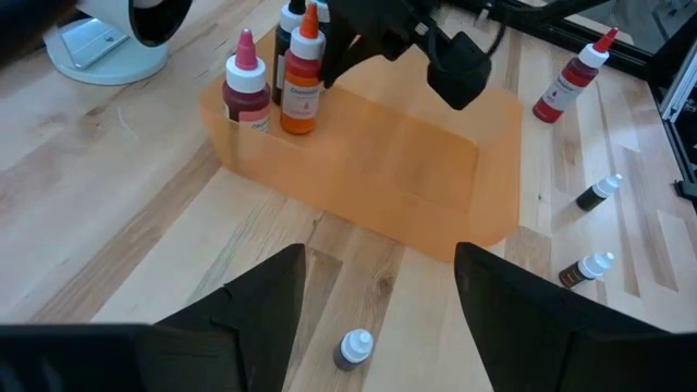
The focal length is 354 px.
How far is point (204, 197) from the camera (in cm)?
28.7
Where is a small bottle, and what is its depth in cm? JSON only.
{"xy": [354, 348], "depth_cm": 20.8}
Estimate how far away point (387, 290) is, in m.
0.28
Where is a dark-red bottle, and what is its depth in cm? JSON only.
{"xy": [245, 89], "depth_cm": 24.7}
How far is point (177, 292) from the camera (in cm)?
24.0
